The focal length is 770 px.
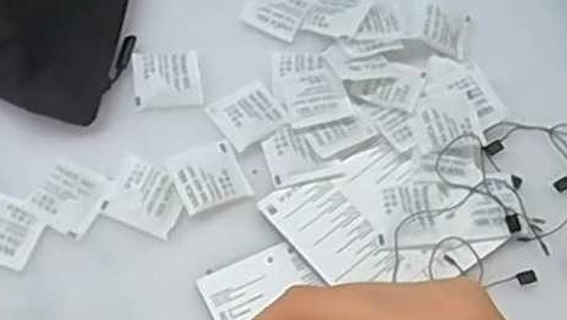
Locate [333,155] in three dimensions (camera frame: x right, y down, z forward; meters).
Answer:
(0.030, -0.003, 0.461)

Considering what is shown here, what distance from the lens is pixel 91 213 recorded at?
0.430 meters

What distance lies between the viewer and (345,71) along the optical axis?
481mm

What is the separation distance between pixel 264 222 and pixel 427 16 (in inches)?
7.11

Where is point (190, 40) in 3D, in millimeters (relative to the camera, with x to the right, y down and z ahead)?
(-60, -76, 491)

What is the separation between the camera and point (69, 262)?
1.365 feet

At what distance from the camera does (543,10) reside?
55.3cm

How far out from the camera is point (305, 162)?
45.7 centimetres

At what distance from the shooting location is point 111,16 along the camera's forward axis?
1.606 ft

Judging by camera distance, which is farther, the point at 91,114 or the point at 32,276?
the point at 91,114

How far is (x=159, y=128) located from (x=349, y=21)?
143mm

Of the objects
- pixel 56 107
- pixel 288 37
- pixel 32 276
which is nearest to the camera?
pixel 32 276

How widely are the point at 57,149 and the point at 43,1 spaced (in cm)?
10.2

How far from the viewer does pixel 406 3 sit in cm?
51.6

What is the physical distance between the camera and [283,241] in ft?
1.424

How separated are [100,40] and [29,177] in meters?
0.100

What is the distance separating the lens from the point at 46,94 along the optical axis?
1.494ft

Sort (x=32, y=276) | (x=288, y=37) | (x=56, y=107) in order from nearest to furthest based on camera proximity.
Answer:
(x=32, y=276)
(x=56, y=107)
(x=288, y=37)

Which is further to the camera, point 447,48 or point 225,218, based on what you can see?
point 447,48

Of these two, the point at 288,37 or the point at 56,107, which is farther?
the point at 288,37

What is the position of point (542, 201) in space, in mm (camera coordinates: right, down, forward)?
(154, 25, 461)

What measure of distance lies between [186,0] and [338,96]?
0.122m

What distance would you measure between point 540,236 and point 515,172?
0.043m
